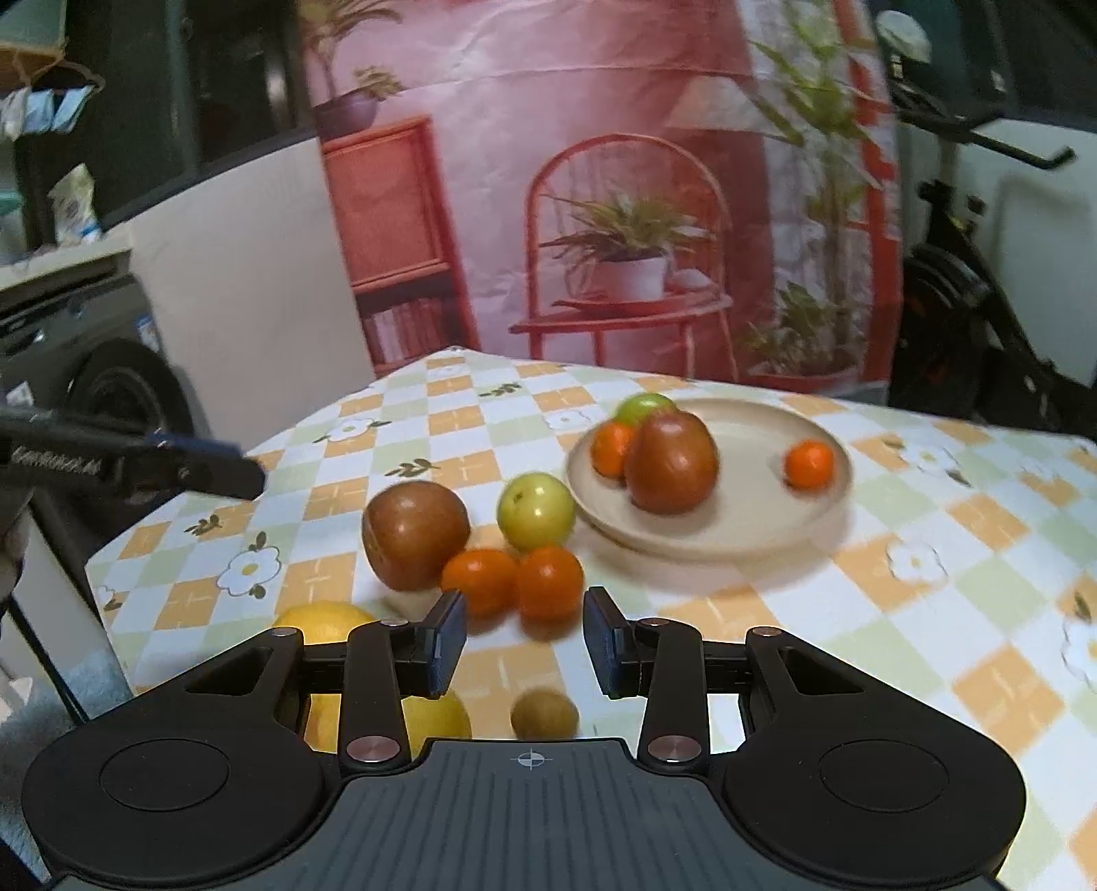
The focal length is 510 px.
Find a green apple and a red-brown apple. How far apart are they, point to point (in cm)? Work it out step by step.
Green apple: pixel (534, 510), depth ≈ 28.6 cm
Red-brown apple: pixel (413, 524), depth ≈ 26.1 cm
Gap across the image ≈ 6.3 cm
Depth gap = 28.6 - 26.1 = 2.5 cm
Straight-line distance = √(gap across the image² + depth gap²) = √(6.3² + 2.5²) = 6.8 cm
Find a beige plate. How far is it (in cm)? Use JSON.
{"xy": [746, 520], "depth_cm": 29.4}
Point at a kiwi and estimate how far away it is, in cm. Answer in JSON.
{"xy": [544, 712], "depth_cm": 18.5}
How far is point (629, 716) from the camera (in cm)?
20.0
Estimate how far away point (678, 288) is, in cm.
93.4
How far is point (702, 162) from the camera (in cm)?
80.7
